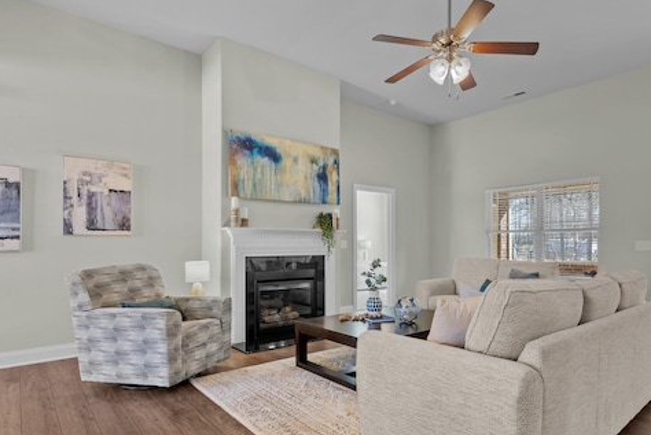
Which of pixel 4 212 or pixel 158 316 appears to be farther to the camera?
pixel 4 212

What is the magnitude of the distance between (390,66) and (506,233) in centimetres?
315

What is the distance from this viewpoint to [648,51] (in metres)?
4.34

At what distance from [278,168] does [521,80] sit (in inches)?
132

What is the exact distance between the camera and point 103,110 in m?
4.48

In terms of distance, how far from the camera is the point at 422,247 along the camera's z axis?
7.15 m

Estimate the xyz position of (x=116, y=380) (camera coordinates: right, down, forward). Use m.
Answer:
(-1.51, 1.20, 3.07)

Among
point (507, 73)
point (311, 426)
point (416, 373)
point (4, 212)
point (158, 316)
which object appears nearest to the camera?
point (416, 373)

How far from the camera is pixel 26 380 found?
136 inches

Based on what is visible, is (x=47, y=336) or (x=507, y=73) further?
(x=507, y=73)

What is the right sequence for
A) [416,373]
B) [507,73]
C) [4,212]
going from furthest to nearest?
[507,73] → [4,212] → [416,373]

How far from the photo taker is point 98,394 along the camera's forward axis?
10.1ft

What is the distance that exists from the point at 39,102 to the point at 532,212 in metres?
6.09

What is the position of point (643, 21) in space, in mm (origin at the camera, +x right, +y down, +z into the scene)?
(3070, -1890, 3769)

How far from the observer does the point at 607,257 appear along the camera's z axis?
196 inches

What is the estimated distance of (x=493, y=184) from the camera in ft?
20.8

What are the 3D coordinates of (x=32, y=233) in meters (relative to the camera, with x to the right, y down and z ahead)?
(-2.67, 0.17, 4.05)

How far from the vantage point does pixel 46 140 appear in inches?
164

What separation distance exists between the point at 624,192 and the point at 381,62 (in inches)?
137

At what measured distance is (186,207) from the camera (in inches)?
192

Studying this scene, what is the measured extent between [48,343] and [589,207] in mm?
6465

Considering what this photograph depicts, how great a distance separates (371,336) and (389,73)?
413 centimetres
